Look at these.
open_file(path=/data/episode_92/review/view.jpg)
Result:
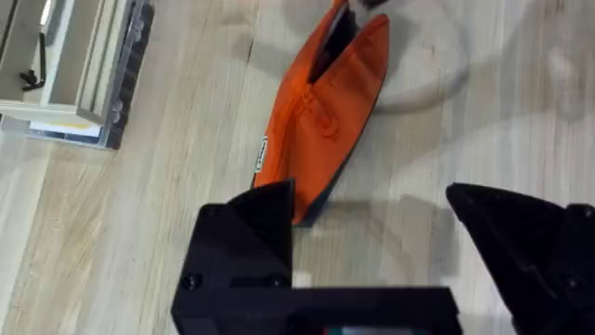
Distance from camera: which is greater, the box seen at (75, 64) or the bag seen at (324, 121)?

the box

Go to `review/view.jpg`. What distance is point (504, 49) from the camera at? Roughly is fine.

37 centimetres

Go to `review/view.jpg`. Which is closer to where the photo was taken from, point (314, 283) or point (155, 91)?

point (314, 283)

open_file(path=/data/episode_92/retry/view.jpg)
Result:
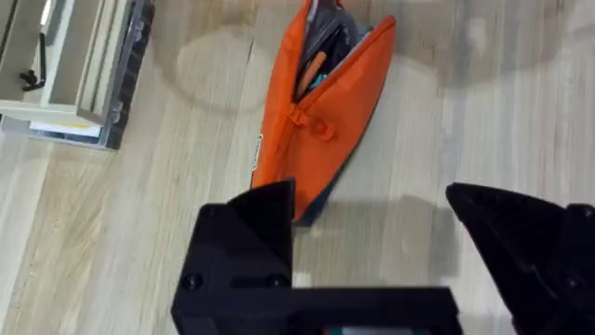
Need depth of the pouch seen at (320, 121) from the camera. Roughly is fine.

31 centimetres

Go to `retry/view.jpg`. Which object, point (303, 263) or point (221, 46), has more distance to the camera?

point (221, 46)

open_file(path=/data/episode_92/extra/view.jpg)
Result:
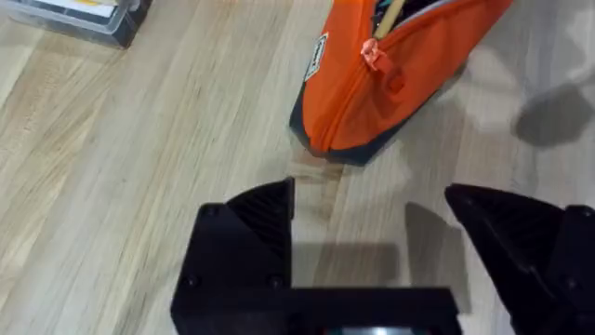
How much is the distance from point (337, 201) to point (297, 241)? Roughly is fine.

5 centimetres

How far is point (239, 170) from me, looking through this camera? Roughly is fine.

29 centimetres

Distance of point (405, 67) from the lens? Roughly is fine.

23 centimetres

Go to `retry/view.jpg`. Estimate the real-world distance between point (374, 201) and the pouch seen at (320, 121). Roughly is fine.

11 centimetres

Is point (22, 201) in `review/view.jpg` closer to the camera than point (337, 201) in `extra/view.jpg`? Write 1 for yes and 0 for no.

0

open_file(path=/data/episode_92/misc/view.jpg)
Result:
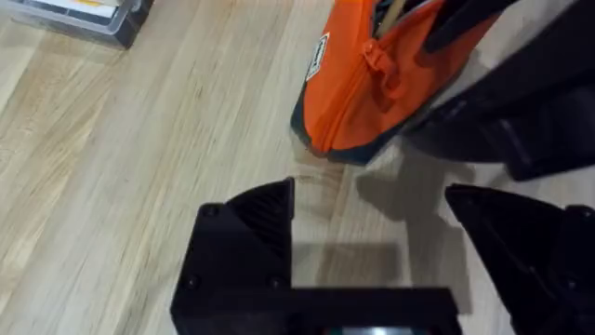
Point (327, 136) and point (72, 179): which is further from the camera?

point (72, 179)

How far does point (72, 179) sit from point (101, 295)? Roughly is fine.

10 centimetres

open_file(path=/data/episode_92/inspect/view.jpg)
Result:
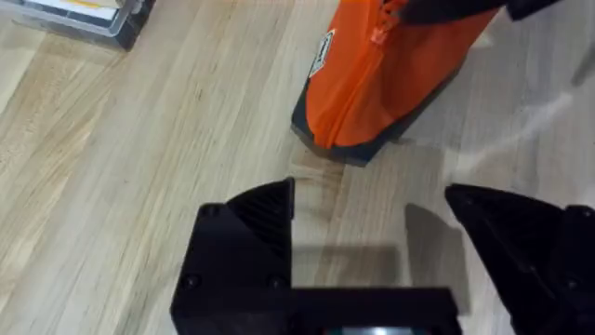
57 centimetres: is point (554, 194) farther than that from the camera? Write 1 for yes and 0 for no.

0

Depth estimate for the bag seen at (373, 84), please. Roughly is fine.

21 centimetres

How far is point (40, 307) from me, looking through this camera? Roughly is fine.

27 centimetres

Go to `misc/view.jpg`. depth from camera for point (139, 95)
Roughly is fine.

32 centimetres

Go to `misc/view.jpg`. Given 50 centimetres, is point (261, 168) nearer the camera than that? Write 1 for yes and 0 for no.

1

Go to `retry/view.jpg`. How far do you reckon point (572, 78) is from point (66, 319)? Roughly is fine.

62 centimetres

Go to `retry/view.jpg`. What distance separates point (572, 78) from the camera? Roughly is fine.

36 centimetres

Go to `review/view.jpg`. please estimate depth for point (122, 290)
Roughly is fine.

38 centimetres

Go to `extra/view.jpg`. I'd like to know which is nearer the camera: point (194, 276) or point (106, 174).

point (194, 276)

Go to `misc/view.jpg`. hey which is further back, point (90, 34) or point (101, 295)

point (90, 34)

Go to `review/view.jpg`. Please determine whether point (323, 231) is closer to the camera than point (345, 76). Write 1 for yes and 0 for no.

0

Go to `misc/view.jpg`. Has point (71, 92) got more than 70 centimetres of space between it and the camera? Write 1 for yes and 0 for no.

0

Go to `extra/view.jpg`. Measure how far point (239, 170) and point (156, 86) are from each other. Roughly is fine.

12 centimetres

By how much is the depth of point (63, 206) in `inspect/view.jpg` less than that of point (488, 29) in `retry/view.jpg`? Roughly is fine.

9 centimetres

